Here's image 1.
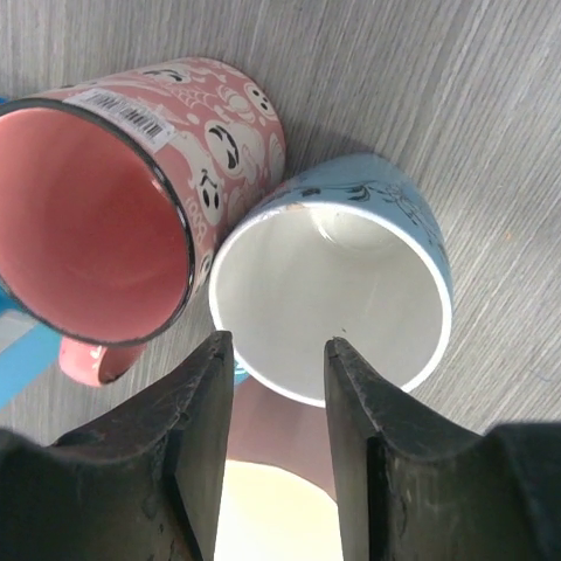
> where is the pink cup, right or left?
left
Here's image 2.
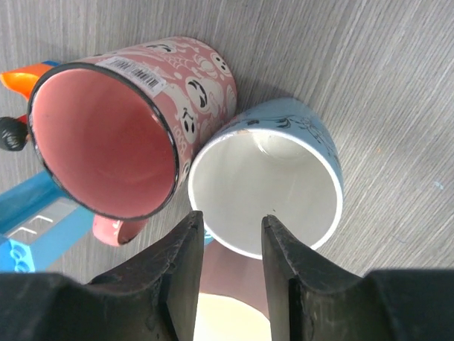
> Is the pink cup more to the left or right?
left
